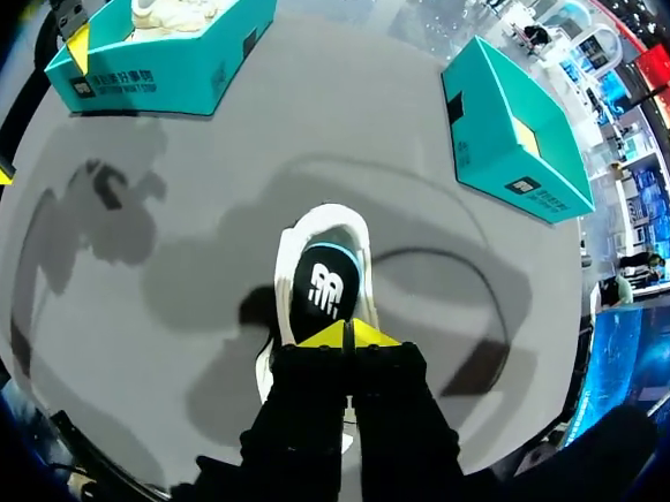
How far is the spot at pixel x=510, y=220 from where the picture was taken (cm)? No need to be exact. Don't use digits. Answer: Thirty-nine centimetres
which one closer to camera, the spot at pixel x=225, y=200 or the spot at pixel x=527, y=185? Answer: The spot at pixel x=225, y=200
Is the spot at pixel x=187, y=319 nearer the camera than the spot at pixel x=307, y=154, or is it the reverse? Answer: The spot at pixel x=187, y=319
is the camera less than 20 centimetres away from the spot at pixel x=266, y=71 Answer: No
